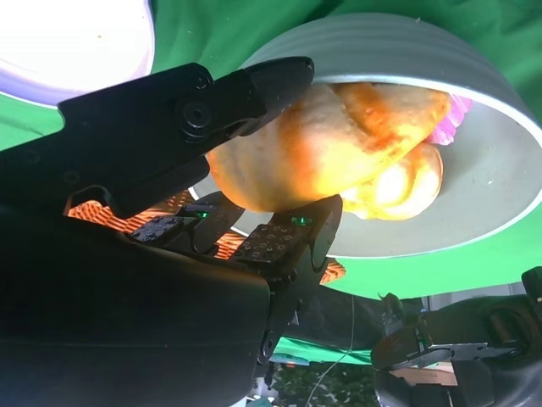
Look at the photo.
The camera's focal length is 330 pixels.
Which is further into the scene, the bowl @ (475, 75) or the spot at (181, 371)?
That would be the bowl @ (475, 75).

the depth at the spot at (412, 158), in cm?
I'd estimate 19.4cm.

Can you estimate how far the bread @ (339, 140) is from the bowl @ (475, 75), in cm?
Roughly 6.1cm.

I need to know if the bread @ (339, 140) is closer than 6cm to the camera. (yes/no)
No

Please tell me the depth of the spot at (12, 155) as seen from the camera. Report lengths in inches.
The camera is 2.3in from the spot at (12, 155).

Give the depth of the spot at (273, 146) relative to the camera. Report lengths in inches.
Close to 4.8in.

